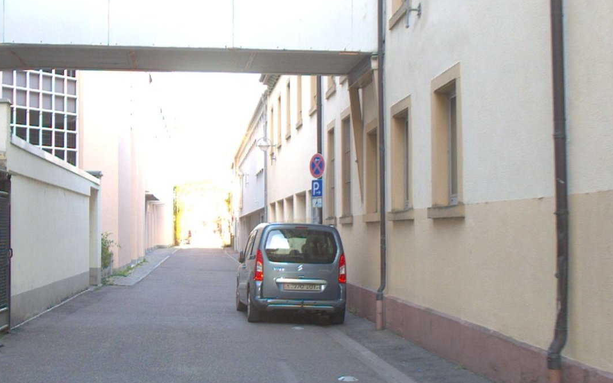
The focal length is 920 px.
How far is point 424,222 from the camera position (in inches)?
521

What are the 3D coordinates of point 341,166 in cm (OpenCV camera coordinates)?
(79, -53, 2098)

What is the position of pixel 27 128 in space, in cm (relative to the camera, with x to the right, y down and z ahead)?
(-930, -201, 3020)

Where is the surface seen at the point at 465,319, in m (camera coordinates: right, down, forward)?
(1.88, 1.45, 11.18)

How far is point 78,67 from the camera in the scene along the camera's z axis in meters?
16.8

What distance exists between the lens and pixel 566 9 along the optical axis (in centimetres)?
789

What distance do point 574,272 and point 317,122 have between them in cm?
1765

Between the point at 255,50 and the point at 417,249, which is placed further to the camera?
the point at 255,50

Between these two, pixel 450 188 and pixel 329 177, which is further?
pixel 329 177

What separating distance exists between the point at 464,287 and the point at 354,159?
8331 mm

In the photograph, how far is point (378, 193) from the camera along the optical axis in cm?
1752

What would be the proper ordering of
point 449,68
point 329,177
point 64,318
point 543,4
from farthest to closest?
point 329,177
point 64,318
point 449,68
point 543,4

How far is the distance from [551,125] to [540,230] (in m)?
0.94

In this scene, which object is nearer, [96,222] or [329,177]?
[329,177]

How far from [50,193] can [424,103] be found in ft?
27.5

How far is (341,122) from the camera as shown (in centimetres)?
2101

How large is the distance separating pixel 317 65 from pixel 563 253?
9.33m

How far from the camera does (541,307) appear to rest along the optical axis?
8700mm

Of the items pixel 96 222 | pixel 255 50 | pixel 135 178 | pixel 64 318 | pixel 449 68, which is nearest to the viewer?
pixel 449 68

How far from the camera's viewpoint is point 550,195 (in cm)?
848

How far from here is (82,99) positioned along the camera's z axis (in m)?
32.4

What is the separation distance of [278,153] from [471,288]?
86.6ft

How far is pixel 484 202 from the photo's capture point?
34.3ft
